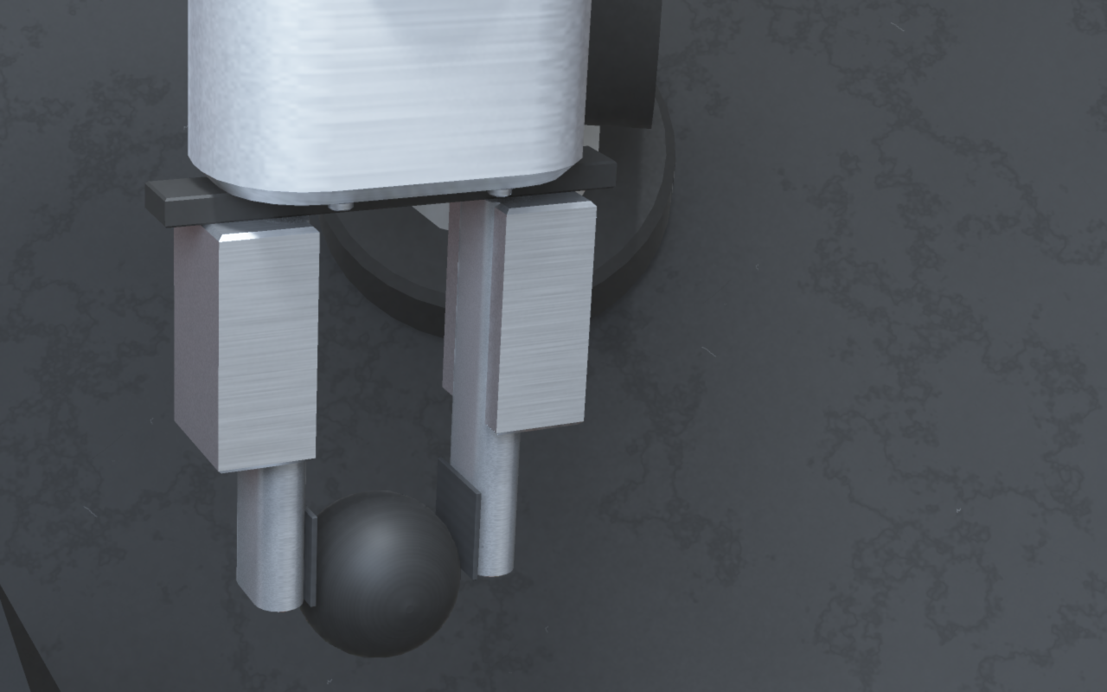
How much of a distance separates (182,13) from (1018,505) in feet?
1.31

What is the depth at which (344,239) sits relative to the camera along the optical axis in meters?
0.92

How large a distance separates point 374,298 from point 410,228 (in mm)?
34

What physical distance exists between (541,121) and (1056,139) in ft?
1.82

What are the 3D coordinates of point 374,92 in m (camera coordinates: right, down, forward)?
(-0.034, -0.048, 0.448)

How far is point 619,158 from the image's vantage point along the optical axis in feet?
3.06

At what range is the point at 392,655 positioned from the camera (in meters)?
0.51

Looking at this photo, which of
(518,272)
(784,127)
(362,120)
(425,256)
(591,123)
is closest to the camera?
(362,120)

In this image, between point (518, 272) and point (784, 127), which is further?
point (784, 127)

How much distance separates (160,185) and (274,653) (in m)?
0.44

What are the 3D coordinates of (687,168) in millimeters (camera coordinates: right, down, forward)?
(55, -73, 971)

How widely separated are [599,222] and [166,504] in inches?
7.79

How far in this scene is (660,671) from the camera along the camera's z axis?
2.874ft

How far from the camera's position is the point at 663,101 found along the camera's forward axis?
94.8 centimetres

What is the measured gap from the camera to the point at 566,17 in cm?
46.3

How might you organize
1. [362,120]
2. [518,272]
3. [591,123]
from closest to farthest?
1. [362,120]
2. [518,272]
3. [591,123]

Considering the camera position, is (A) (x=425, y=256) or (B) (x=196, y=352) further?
(A) (x=425, y=256)

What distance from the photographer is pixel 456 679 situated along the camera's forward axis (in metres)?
0.87

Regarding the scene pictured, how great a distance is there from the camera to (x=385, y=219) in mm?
918

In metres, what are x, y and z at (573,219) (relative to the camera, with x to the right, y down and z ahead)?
(0.004, -0.026, 0.487)

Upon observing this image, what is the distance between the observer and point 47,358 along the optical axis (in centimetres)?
92.9

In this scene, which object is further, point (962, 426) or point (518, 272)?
point (962, 426)

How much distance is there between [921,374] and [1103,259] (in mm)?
92
